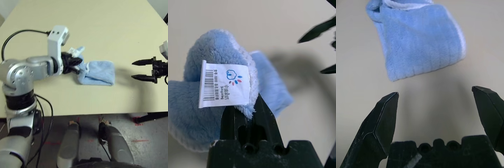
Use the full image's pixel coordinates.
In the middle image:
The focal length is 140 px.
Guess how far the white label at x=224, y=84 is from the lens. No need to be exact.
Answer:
10 cm
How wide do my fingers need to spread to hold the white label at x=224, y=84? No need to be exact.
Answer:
4 cm
